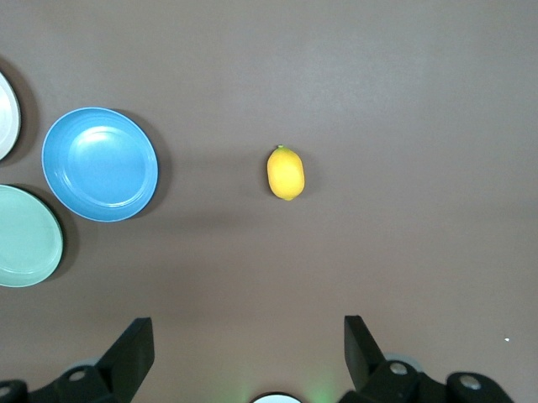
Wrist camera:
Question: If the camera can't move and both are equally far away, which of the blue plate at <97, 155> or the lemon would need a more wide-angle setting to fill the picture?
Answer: The blue plate

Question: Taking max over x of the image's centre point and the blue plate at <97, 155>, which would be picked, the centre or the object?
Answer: The centre

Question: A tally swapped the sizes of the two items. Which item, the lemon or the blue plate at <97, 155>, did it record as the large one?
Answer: The lemon

